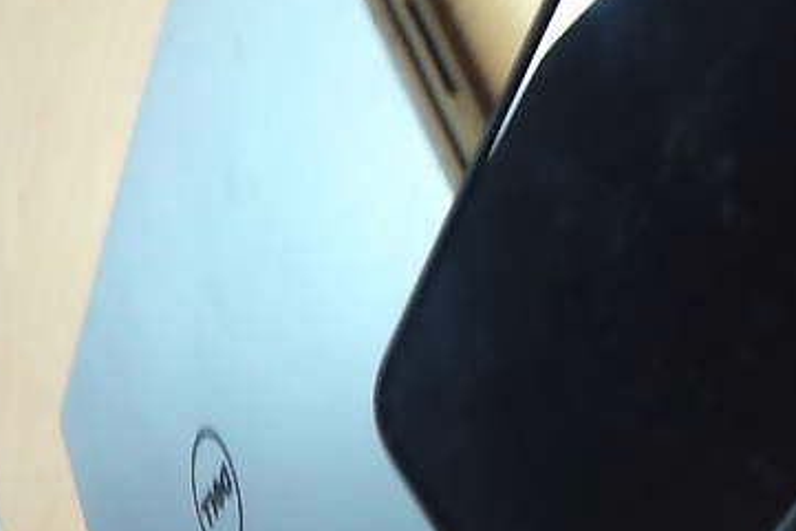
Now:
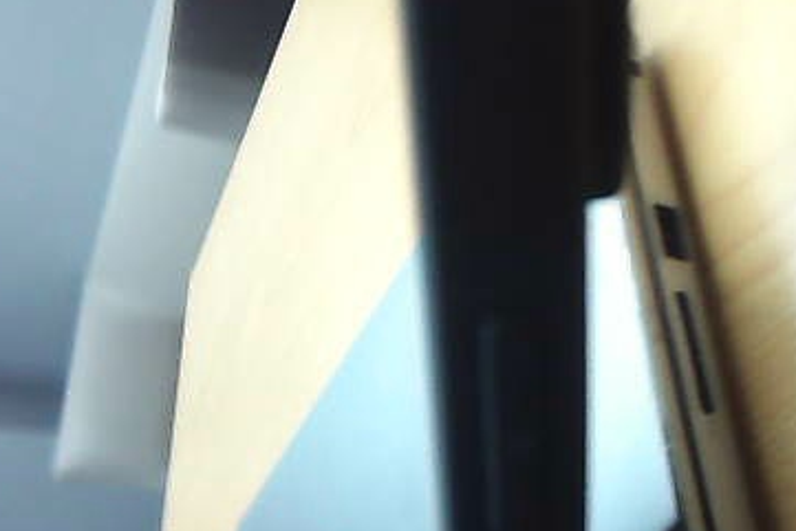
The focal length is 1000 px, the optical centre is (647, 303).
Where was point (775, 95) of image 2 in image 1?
out of view
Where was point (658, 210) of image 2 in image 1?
out of view
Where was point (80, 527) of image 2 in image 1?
out of view
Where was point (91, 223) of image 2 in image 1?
out of view
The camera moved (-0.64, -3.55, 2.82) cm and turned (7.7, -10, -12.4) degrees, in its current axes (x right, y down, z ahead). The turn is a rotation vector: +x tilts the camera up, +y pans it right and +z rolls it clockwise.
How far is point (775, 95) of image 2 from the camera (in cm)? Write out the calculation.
Match in image 1: out of view, so can't triangulate
Depth by eye ≈ 18.1 cm
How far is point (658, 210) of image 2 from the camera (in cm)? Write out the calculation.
Match in image 1: out of view, so can't triangulate
Depth by eye ≈ 19.7 cm
